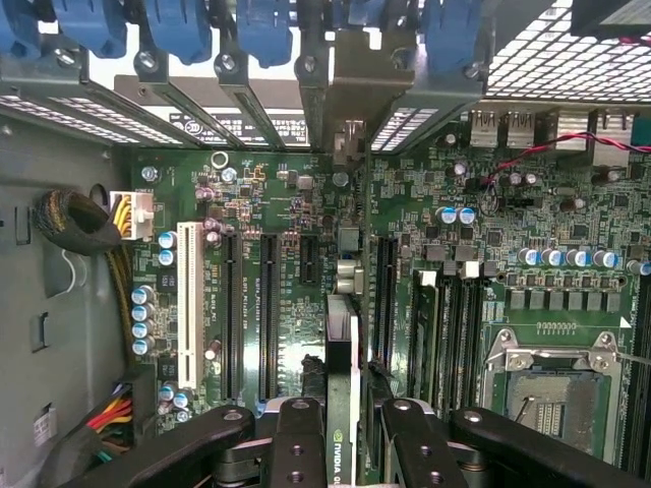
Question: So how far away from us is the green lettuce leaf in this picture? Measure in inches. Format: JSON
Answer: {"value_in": null}

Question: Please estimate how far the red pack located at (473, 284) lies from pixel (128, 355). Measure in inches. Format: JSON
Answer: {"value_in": null}

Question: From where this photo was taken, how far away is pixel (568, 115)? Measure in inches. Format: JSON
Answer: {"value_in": 7.1}

